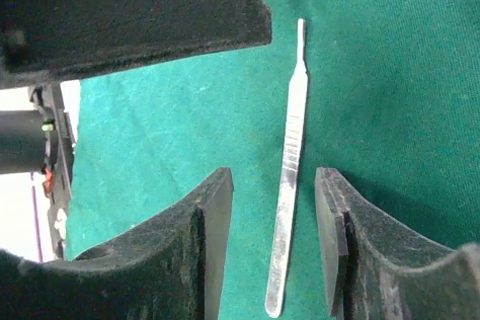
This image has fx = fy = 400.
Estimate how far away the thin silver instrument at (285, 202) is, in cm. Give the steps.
Real span ≈ 12.4 cm
Endpoints: (273, 317), (305, 21)
Span in the image = √((305 - 273)² + (317 - 21)²) = 298 px
Depth = focal length · real span / span in the image = 400 · 12.4 / 298 = 16.6 cm
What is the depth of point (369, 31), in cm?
13.4
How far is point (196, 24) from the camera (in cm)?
11.3
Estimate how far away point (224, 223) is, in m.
0.123
